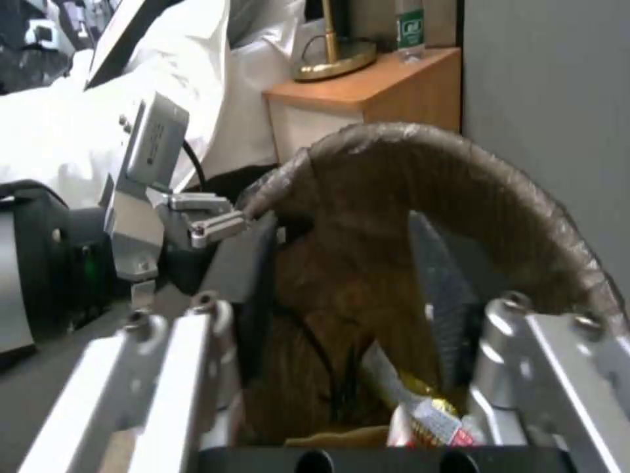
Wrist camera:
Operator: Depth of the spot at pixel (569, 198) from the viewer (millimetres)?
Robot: About 662 millimetres.
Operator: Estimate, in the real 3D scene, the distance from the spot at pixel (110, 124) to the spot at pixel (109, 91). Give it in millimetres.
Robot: About 63 millimetres.
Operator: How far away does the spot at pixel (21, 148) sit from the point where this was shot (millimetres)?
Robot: About 588 millimetres.
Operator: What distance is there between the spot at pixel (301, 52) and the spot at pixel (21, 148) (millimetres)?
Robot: About 637 millimetres.
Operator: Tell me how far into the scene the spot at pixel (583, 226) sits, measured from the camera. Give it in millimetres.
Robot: About 661 millimetres.
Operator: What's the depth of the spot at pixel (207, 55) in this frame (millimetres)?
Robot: About 690 millimetres.
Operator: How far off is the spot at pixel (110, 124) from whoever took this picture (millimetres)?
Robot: About 646 millimetres.
